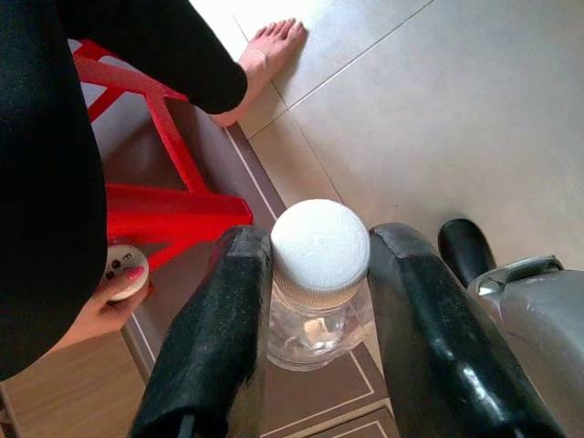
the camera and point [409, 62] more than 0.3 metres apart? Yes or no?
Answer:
yes
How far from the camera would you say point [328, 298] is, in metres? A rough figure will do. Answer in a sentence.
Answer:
Relative to the camera, point [328, 298] sits at a depth of 0.09 metres.
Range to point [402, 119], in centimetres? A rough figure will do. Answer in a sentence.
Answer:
In camera coordinates, point [402, 119] has a depth of 62 centimetres.
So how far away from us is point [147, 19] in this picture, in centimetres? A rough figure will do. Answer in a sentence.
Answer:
The estimated depth of point [147, 19] from the camera is 36 centimetres.
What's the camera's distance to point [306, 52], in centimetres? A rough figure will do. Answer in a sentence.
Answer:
Point [306, 52] has a depth from the camera of 67 centimetres.
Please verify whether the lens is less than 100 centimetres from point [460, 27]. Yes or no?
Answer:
yes
